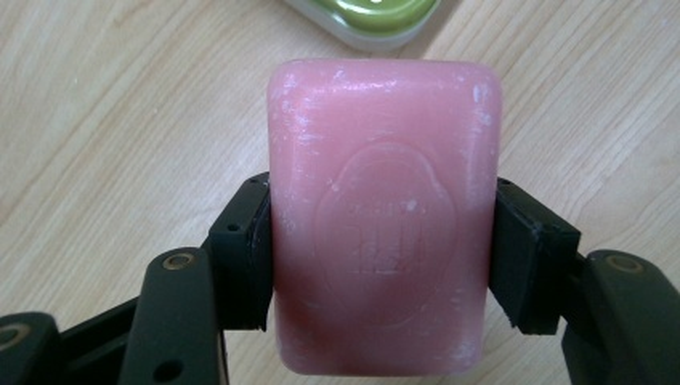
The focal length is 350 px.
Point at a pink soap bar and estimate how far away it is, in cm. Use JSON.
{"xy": [384, 124], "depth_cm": 7.0}
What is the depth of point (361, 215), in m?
0.073
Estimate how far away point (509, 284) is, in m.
0.076
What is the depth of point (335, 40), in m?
0.151
